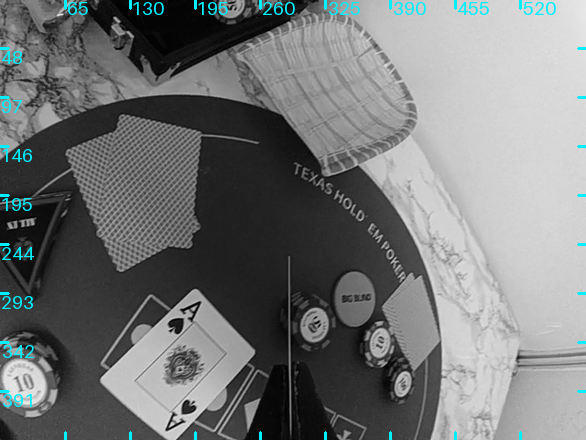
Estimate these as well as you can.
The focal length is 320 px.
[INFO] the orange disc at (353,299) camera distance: 10.3 inches
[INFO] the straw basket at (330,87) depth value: 12.3 inches
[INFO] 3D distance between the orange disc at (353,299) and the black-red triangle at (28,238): 9.7 inches
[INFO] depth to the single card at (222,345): 7.7 inches
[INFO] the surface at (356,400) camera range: 9.5 inches
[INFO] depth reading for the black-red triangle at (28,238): 5.4 inches
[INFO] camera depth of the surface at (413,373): 10.8 inches
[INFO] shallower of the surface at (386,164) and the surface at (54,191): the surface at (54,191)
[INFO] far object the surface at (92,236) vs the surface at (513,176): the surface at (513,176)
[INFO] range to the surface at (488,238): 17.1 inches
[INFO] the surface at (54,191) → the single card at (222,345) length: 5.9 inches
